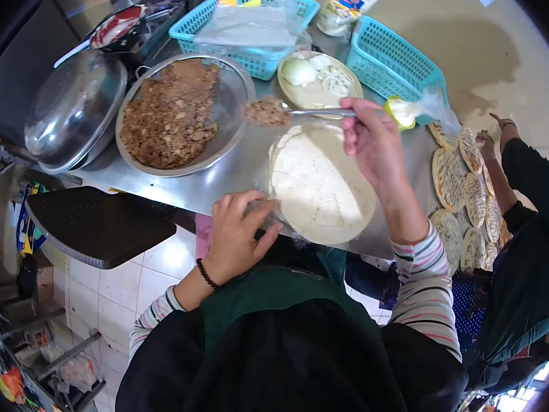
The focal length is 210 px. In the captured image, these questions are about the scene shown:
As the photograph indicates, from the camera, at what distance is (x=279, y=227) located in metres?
0.297

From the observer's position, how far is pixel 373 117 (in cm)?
21.1

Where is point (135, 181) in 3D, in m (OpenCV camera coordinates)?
(-0.260, -0.050, 0.332)

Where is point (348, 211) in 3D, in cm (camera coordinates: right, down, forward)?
(11.9, 0.8, 32.6)

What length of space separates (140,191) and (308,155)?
304 millimetres

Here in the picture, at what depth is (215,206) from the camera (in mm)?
284

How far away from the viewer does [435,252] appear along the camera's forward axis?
24.5 cm

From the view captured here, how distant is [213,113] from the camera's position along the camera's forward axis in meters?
0.303

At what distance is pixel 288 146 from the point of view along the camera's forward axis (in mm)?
321

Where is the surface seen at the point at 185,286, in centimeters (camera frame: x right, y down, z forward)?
(-13.4, 12.0, 28.2)

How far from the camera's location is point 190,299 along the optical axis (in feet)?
0.875

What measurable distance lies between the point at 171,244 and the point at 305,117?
92.1 centimetres

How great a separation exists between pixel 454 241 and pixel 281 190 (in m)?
0.549

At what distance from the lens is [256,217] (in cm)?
27.1

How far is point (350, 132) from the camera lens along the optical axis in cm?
23.4
